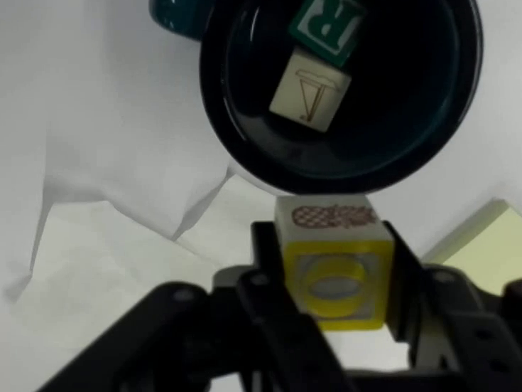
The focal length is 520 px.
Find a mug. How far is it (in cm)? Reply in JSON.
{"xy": [408, 65], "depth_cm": 23.4}
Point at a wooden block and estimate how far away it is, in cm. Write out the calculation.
Location: (329, 17)
Edge pixels: (304, 2), (357, 36)
Size in the image = √((357 − 304)² + (36 − 2)²) = 63 px
True size ≈ 2.8 cm
Distance from the camera = focal length × true size ÷ size in the image = 520 × 2.8 ÷ 63 = 23.1 cm
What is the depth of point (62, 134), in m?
0.316
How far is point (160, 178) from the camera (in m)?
0.322
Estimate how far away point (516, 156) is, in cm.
29.4
